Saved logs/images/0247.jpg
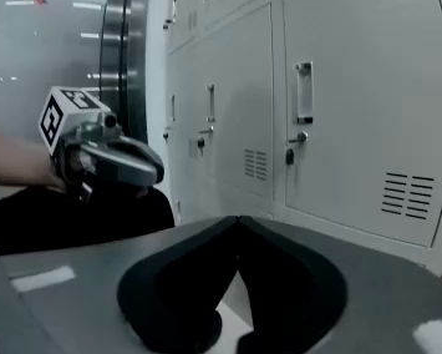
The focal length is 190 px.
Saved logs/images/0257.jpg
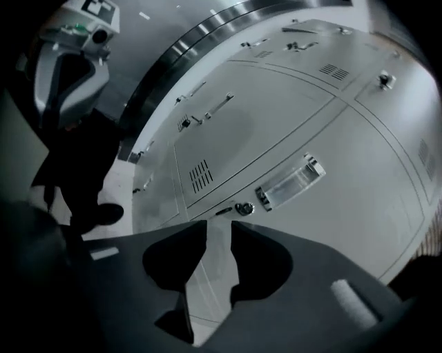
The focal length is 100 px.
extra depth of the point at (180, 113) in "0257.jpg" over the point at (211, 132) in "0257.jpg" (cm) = 17
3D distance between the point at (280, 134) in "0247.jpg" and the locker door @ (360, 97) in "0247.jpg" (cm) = 16
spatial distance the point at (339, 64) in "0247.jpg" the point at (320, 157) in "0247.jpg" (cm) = 16
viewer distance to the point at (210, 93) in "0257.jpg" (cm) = 35
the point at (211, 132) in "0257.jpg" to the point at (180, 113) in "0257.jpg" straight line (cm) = 30
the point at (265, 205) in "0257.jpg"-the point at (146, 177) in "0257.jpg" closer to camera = point at (265, 205) in "0257.jpg"
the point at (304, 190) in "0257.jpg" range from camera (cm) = 13
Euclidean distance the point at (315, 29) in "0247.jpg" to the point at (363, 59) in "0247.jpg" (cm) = 10
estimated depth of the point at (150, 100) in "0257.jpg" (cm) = 44
